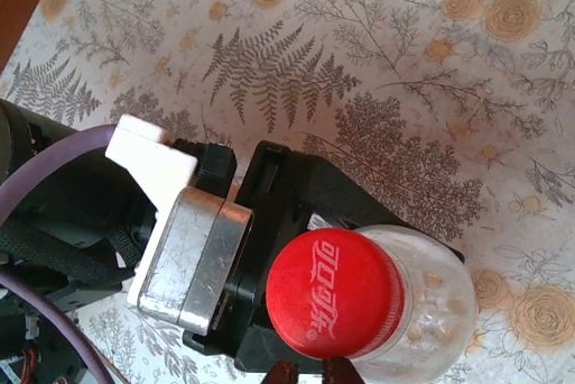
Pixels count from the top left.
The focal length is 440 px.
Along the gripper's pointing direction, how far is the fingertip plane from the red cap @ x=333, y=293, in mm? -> Approximately 10 millimetres.
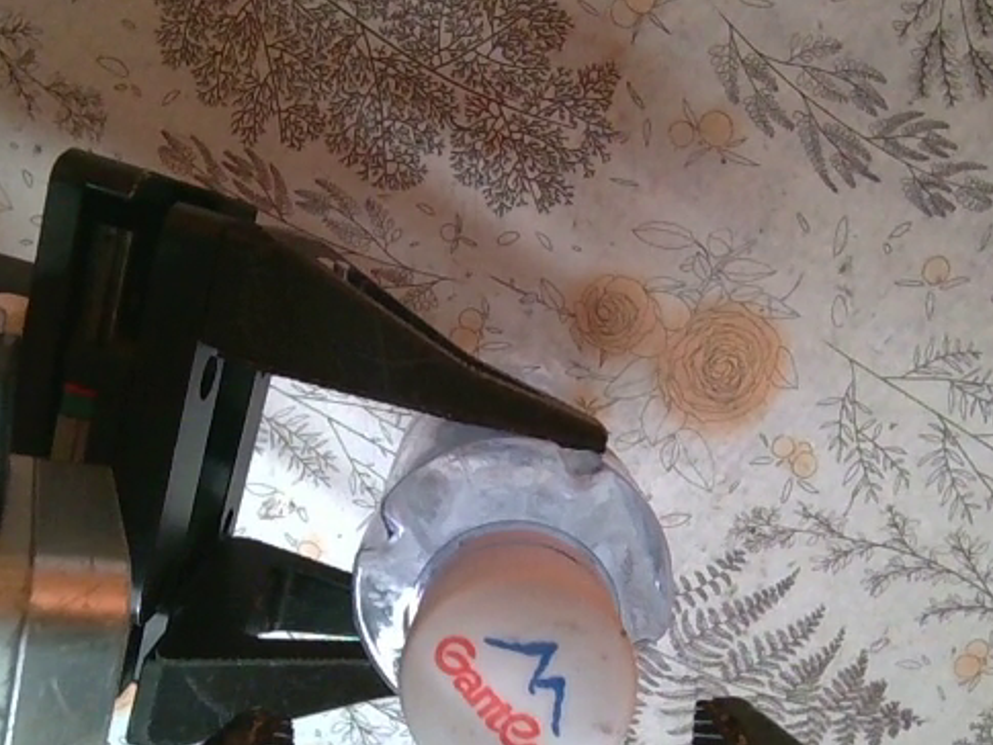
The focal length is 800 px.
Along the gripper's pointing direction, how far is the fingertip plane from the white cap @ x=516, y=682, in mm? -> Approximately 5 millimetres.
